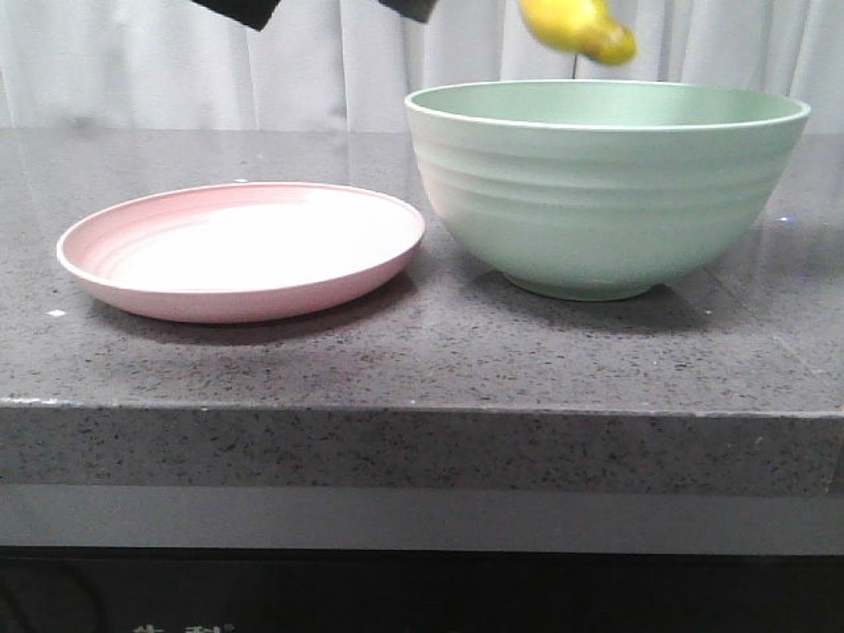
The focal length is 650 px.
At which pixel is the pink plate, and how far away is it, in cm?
(154, 255), 40.0 cm
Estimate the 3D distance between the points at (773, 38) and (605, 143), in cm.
73.0
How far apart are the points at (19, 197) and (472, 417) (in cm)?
87.4
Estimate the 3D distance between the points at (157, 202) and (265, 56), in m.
0.449
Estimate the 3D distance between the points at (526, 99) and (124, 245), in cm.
27.2
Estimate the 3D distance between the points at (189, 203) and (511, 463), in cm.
29.6
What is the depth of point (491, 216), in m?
0.295
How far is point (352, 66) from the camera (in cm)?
80.0
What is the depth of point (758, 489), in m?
0.261
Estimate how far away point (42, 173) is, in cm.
86.6
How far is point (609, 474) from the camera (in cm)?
26.0
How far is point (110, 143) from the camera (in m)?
0.851
